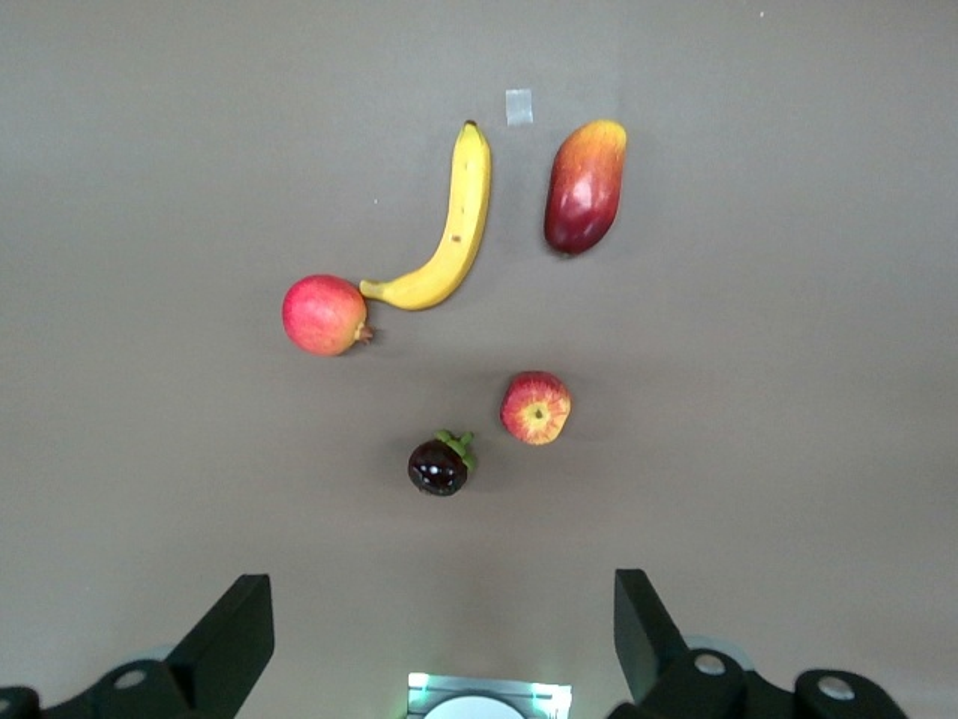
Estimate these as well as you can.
**Is the banana to the gripper's left or to its right?**
left

**What up/down adjustment of the end effector, in its own frame, centers it on the pinkish-red round fruit seen at (324, 307), in millimeters?**
83 mm up

**how much distance between gripper fingers and the apple seen at (536, 403)
Use millimeters.**
385 mm

